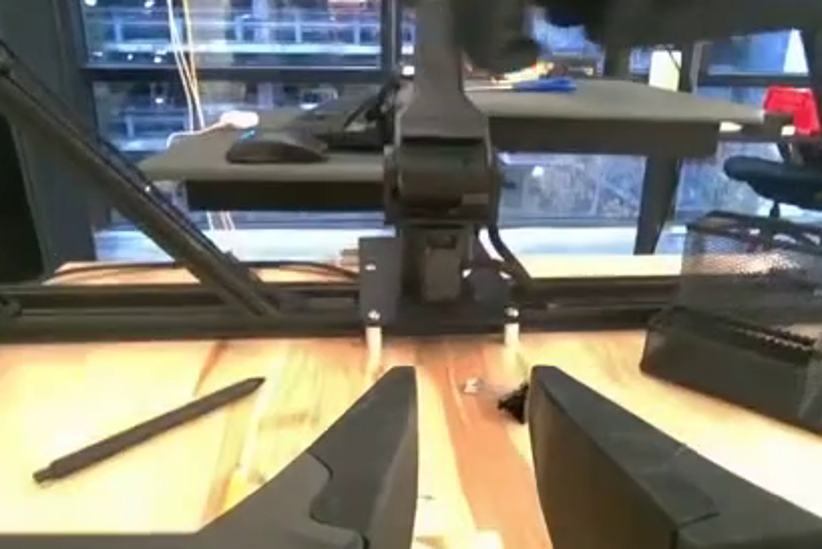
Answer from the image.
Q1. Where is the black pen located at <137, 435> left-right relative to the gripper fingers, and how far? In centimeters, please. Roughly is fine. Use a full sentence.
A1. The sideways correction needed to align the end effector with the black pen located at <137, 435> is 17 cm left.

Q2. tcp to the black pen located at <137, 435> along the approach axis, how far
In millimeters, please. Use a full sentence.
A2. Along where the gripper points, the separation between its tips and the black pen located at <137, 435> is 218 mm.

